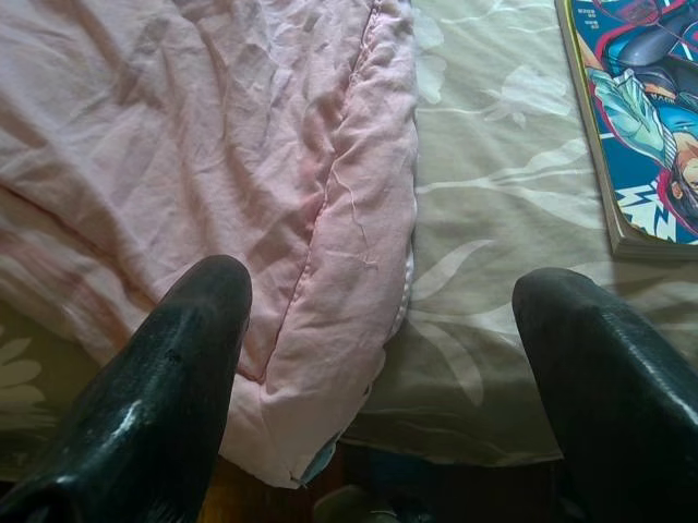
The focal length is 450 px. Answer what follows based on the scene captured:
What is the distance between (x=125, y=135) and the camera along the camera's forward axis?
217mm

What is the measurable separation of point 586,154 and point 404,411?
0.594ft

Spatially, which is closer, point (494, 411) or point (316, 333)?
point (316, 333)

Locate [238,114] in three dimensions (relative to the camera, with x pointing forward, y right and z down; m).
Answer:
(0.227, -0.059, -0.077)

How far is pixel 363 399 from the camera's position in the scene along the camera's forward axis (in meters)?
0.215

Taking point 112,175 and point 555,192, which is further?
point 555,192

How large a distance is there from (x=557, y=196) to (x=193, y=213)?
196 millimetres

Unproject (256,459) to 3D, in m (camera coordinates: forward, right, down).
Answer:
(0.208, -0.045, 0.093)

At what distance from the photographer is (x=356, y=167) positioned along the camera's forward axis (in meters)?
0.219

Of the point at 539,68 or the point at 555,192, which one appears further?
the point at 539,68

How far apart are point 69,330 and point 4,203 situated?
0.202 feet

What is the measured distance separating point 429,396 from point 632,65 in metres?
0.244

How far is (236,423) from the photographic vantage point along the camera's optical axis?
0.654 ft

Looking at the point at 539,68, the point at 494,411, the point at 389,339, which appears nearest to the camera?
the point at 389,339

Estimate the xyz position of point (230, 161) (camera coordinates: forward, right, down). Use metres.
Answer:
(0.221, -0.061, -0.051)

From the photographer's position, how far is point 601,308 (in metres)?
0.073

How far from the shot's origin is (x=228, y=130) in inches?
8.85

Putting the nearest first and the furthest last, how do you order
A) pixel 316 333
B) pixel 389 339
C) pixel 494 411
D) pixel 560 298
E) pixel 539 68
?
pixel 560 298
pixel 316 333
pixel 389 339
pixel 494 411
pixel 539 68

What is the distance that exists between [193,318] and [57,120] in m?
0.189

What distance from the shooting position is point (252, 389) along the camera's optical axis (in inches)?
7.87

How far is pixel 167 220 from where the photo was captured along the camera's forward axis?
0.209 m

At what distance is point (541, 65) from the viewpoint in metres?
0.285

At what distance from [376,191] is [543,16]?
205 mm
